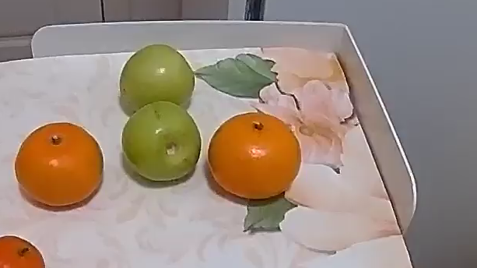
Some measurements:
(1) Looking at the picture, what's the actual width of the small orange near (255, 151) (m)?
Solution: About 0.061 m.
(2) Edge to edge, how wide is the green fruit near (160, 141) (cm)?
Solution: About 5.2 cm.
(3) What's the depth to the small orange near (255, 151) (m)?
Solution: About 0.366 m.
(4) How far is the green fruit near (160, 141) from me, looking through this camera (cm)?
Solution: About 37.6 cm.
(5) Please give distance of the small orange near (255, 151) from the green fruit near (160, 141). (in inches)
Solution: About 2.4 in.
